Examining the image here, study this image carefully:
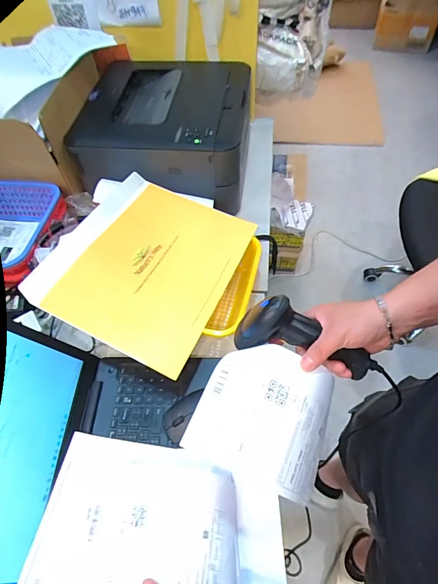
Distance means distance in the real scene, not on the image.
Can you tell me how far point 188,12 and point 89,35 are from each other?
8.85 inches

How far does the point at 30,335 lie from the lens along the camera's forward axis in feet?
1.805

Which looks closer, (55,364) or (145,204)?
(55,364)

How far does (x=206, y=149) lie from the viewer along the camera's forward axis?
68.0 centimetres

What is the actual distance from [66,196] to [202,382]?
51.3cm

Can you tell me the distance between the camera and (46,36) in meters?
0.801

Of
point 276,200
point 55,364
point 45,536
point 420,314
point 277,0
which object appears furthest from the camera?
point 276,200

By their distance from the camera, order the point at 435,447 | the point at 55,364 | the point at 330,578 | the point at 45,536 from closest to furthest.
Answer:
the point at 435,447, the point at 45,536, the point at 55,364, the point at 330,578

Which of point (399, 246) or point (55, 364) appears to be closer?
point (55, 364)

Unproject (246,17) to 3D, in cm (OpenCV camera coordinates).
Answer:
(6.2, -61.9, 80.6)

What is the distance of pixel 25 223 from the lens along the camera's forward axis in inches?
31.06

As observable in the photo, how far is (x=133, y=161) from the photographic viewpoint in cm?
72.5

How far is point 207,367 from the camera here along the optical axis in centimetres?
61.0

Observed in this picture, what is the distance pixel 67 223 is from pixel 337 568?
1155 mm

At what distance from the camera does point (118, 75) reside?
0.880 meters

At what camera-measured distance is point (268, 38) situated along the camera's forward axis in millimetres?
901

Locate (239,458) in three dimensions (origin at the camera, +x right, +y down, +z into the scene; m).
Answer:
(0.021, 0.172, 0.370)

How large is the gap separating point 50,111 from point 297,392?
2.201 feet

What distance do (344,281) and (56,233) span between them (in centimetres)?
127.6

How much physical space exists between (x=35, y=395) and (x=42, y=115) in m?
0.496

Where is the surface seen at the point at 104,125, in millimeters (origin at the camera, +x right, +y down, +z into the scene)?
(-241, -351, 757)

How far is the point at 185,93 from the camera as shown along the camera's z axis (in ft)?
3.016

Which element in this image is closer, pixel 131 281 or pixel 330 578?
pixel 131 281
